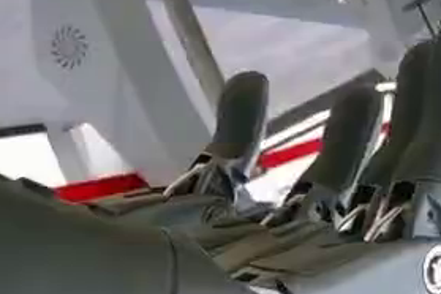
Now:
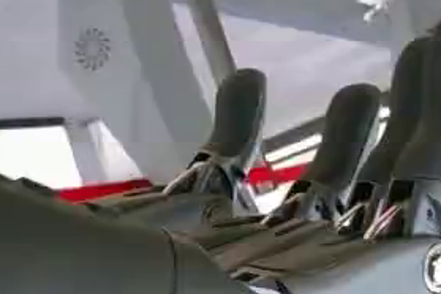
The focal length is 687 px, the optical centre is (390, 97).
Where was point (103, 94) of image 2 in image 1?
[83, 92]
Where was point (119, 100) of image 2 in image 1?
[100, 98]
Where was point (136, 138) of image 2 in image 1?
[120, 134]
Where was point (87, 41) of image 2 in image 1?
[63, 40]
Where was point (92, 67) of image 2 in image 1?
[70, 65]
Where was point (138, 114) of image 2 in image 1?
[120, 111]
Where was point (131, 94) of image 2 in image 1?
[112, 89]
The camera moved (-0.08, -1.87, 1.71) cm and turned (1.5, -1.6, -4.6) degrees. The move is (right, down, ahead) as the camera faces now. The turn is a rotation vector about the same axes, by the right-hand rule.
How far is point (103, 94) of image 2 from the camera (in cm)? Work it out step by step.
In image 1: (83, 92)
Lens distortion: small
Without the rotation = (83, 92) rotated by (-1.5, 1.6, 4.6) degrees = (106, 86)
Disparity in y = 86 - 94 = -8 px, too small to triangulate
Estimated depth: about 151.0 cm
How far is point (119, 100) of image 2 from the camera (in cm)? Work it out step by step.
In image 1: (100, 98)
Lens distortion: small
Without the rotation = (100, 98) rotated by (-1.5, 1.6, 4.6) degrees = (122, 94)
Disparity in y = 94 - 100 = -6 px, too small to triangulate
Estimated depth: about 150.2 cm
